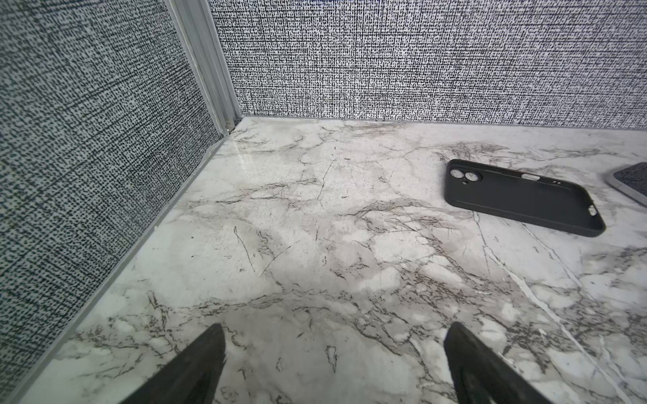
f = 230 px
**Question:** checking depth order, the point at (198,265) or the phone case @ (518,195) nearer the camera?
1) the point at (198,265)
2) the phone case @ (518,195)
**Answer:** 1

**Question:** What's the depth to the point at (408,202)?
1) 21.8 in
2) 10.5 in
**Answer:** 2

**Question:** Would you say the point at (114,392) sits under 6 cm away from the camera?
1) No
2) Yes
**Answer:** 1

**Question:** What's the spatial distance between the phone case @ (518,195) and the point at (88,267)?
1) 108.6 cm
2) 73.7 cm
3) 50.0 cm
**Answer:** 3

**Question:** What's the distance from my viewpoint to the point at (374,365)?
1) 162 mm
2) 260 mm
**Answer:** 1

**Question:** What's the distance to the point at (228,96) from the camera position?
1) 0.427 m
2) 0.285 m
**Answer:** 1

